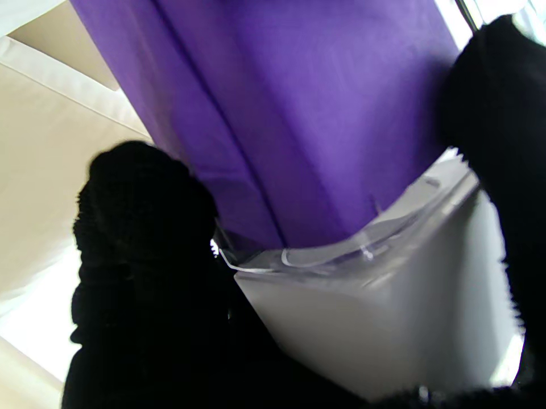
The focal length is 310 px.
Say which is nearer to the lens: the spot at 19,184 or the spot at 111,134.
the spot at 19,184
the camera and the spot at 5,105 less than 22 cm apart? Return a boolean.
false
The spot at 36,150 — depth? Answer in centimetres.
32.0 cm.
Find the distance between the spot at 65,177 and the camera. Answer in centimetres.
About 32.9 cm.
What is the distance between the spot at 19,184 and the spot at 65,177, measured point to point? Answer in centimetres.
Roughly 4.4 cm in a straight line.
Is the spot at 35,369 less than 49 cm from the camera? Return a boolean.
true
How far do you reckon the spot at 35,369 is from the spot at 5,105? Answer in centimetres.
roughly 27.9 cm
